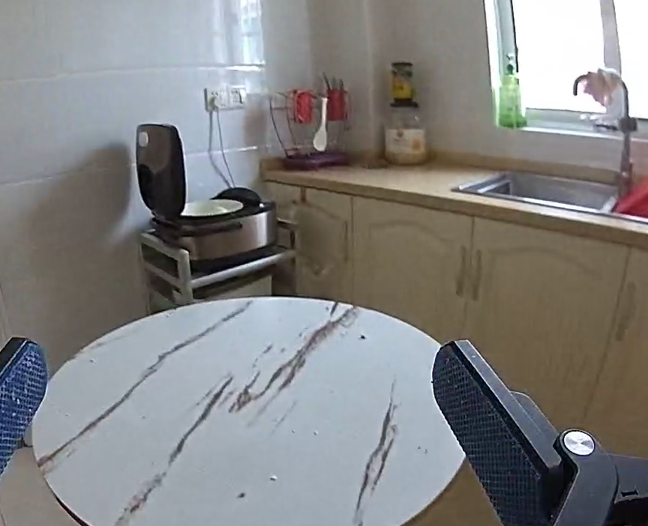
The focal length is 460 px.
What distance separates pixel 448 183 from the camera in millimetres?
1359

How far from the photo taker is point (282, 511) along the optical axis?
1.250 ft

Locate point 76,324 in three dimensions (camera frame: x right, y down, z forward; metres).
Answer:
(-0.750, 0.207, 1.268)

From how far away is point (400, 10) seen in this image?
166.7 cm

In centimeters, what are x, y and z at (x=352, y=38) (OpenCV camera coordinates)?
(13.7, -86.9, 166.2)

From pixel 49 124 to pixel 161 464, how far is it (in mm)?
1074

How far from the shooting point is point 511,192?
146.0 cm

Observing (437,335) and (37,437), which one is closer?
(37,437)

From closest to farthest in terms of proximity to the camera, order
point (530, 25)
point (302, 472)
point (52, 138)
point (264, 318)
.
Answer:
point (302, 472)
point (264, 318)
point (52, 138)
point (530, 25)

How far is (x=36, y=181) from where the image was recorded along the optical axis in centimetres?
109.6

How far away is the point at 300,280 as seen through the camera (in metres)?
1.546

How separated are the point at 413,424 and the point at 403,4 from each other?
168.9 centimetres

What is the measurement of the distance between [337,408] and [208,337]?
258 mm

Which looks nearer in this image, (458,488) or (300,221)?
(458,488)

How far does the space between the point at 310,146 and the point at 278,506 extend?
1.412 metres

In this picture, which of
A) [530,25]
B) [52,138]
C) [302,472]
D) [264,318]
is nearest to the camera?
[302,472]

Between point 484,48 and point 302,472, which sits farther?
point 484,48

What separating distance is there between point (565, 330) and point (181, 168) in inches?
41.79

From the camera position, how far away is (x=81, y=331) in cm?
128.5

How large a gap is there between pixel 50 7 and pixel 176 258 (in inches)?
32.72

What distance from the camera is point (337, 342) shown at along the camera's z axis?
677mm

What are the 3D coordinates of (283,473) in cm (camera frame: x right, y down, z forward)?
(-3.3, 21.1, 42.8)

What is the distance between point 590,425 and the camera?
3.340ft
